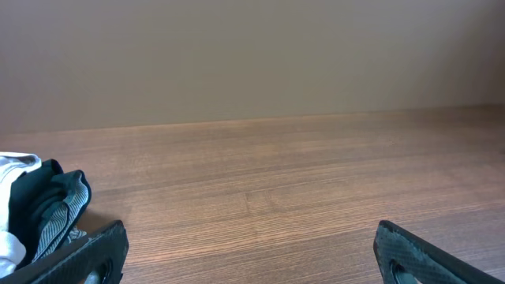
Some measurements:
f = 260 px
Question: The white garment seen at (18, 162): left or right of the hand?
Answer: left

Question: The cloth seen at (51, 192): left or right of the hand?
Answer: left

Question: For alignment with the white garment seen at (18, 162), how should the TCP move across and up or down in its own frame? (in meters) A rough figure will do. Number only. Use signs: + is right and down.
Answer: [-0.27, 0.07]

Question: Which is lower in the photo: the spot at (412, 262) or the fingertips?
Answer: the spot at (412, 262)

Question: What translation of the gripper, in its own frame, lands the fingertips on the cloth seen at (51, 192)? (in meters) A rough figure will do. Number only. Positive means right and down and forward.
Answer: [-0.22, 0.10, 0.15]

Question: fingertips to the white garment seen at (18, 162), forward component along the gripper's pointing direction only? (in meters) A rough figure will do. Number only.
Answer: 0.18

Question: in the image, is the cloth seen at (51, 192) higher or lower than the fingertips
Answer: higher

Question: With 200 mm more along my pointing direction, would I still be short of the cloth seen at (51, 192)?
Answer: no

